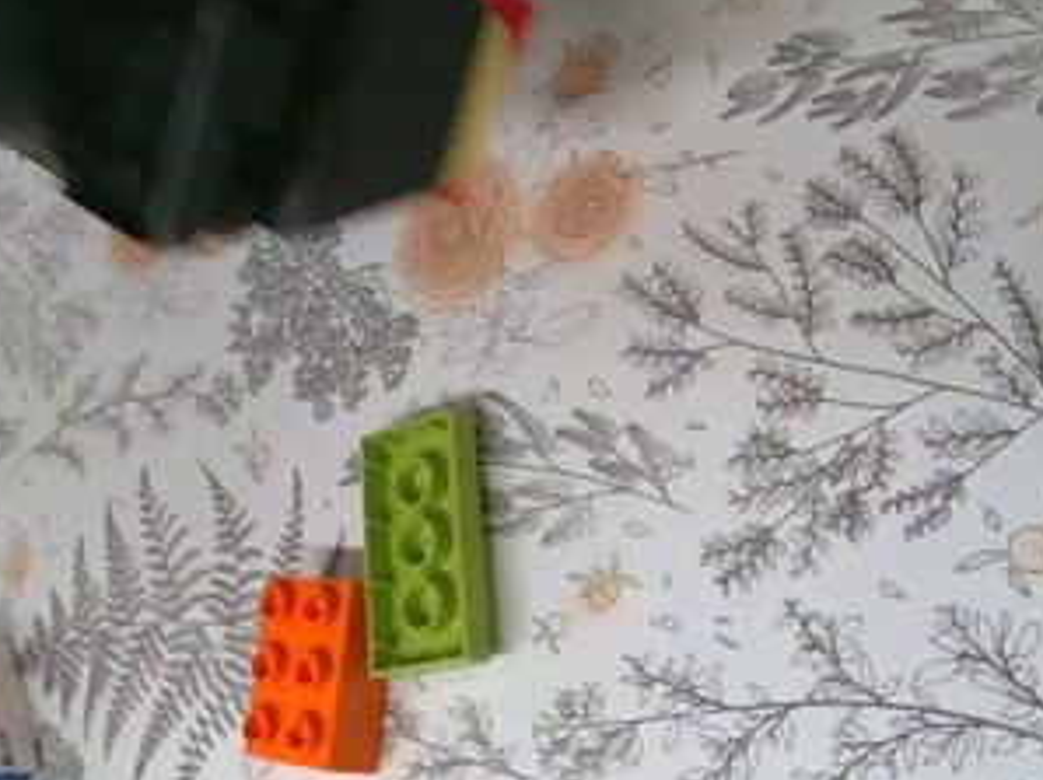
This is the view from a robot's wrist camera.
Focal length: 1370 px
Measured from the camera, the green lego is 35.4 centimeters away.
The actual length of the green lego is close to 6.4 centimeters.
